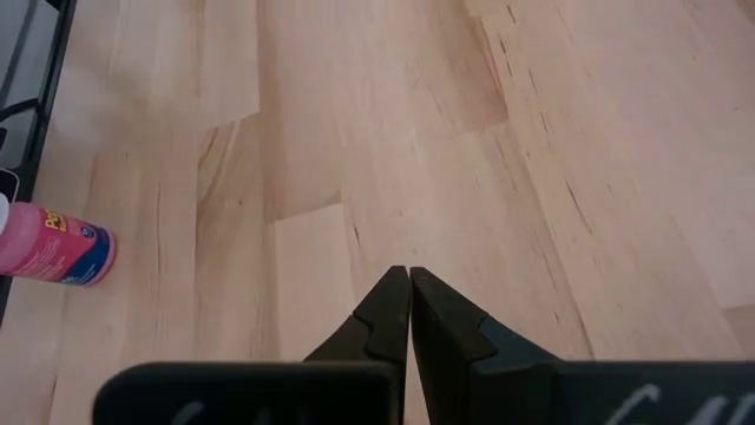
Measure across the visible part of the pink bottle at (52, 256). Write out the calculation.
Physical span ~ 3.6 cm
Opposite edges: (49, 280), (59, 214)
Span in the image = sqrt((59 - 49)**2 + (280 - 214)**2) = 67 px
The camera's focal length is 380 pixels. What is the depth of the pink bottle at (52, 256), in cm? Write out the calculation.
Distance from the camera = focal length * physical span / span in the image = 380 * 3.6 / 67 = 20.4 cm
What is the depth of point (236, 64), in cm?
26.7
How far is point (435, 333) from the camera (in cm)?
7.5
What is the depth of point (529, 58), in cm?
20.0
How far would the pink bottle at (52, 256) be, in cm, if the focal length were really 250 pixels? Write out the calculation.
Distance from the camera = focal length * physical span / span in the image = 250 * 3.6 / 67 = 13.4 cm
